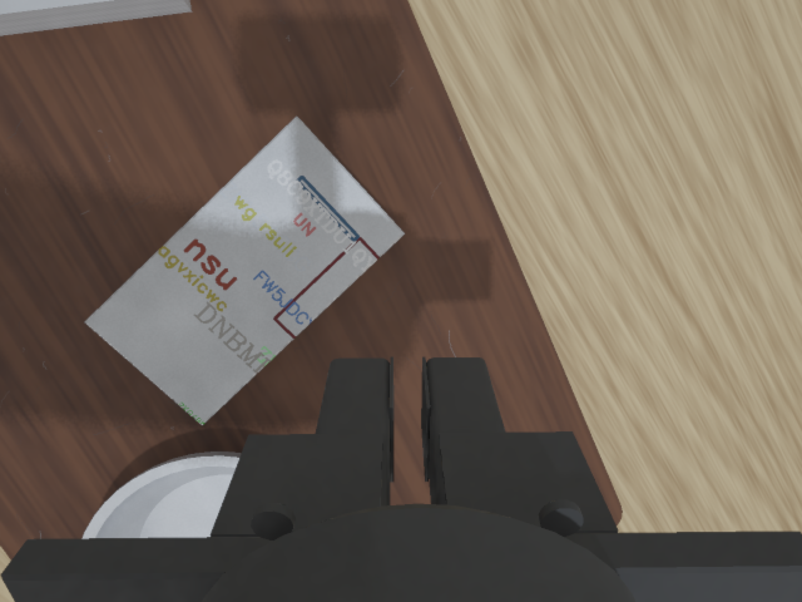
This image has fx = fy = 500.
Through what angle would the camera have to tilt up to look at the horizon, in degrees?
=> 79 deg
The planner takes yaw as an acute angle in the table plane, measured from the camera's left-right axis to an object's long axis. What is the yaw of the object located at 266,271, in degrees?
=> 43 deg
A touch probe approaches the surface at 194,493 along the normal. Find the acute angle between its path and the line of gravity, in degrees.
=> 0 deg
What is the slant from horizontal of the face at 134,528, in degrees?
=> 33 deg
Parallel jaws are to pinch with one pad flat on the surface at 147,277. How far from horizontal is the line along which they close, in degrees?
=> 90 deg
